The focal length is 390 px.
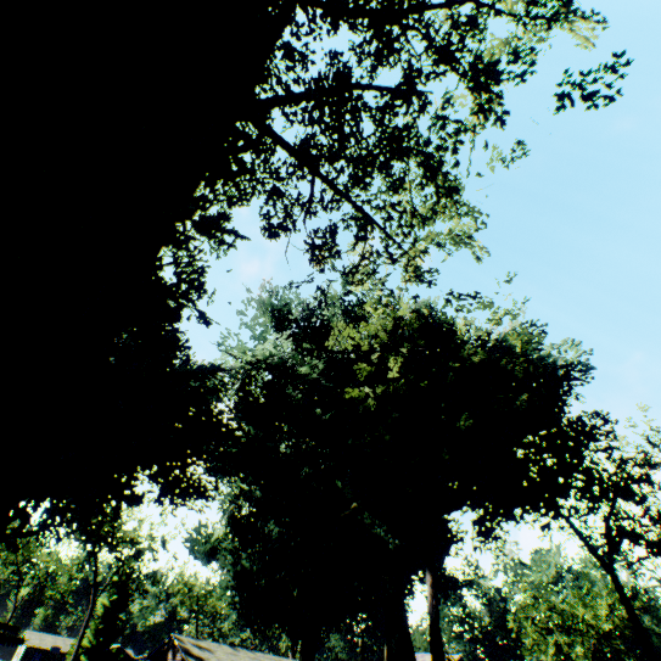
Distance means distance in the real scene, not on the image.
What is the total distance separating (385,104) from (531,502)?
1429 inches

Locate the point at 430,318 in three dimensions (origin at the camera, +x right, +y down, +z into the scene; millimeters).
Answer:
(8747, -1031, 35079)

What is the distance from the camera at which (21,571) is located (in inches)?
2470

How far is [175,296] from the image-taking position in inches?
278

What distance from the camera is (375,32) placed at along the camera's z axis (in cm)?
641

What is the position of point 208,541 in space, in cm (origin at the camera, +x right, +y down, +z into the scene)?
(-1266, 2183, 3926)

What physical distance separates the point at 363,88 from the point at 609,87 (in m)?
4.81

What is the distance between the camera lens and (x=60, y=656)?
229ft

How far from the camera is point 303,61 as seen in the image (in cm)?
843

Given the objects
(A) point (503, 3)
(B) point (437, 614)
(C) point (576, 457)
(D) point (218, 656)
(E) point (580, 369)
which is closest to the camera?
(A) point (503, 3)

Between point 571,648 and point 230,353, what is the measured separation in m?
98.7

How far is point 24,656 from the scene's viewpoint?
2634 inches

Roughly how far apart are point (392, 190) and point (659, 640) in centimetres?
10043

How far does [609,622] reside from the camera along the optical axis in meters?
56.7

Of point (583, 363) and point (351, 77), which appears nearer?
point (351, 77)

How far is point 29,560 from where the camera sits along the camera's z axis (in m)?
62.1

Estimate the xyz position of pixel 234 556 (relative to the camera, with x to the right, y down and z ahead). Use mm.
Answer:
(-9294, 21780, 36543)

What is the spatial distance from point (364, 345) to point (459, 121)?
71.0 ft

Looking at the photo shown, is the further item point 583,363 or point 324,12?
point 583,363

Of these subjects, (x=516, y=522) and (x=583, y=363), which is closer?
(x=583, y=363)

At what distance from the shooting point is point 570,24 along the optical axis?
32.0 feet

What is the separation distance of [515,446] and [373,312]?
2550 centimetres

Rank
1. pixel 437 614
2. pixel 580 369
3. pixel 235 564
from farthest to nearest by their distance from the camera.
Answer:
1. pixel 235 564
2. pixel 580 369
3. pixel 437 614
